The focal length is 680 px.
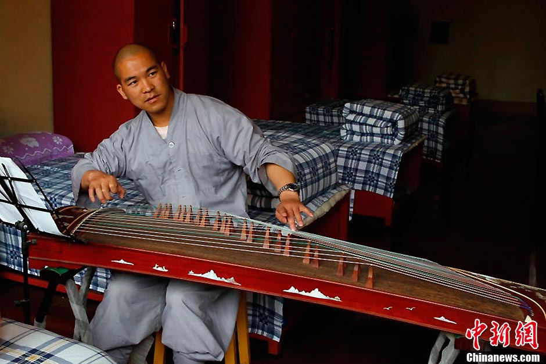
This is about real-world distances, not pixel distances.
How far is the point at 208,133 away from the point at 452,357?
1.14 meters

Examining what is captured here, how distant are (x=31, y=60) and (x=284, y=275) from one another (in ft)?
10.2

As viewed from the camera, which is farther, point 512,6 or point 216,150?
point 512,6

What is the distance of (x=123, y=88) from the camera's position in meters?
2.29

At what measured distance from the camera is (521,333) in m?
1.40

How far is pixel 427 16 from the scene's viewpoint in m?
12.6

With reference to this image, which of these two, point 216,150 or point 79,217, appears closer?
point 79,217

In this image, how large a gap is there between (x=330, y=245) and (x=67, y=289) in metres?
0.74

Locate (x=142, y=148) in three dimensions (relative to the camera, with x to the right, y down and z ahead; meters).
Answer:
(-0.45, -0.12, 2.36)

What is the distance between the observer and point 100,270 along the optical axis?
285 cm

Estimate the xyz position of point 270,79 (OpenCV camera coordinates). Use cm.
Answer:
(-2, -90, 599)

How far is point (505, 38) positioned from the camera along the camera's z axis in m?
12.3

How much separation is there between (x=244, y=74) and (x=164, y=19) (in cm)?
177

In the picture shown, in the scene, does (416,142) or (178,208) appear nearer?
(178,208)

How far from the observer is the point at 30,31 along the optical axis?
4109 mm

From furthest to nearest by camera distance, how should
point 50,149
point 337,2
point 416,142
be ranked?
point 337,2 → point 416,142 → point 50,149

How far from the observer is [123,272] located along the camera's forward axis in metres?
2.07

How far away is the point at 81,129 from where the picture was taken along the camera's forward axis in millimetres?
4176

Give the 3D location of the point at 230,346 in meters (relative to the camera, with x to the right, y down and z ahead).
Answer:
(-0.14, 0.53, 2.20)

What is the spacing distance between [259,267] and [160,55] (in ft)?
9.58

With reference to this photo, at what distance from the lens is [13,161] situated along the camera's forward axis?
1.65 meters

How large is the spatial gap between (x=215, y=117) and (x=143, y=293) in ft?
2.14

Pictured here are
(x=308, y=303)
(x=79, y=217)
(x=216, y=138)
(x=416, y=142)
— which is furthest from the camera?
(x=416, y=142)
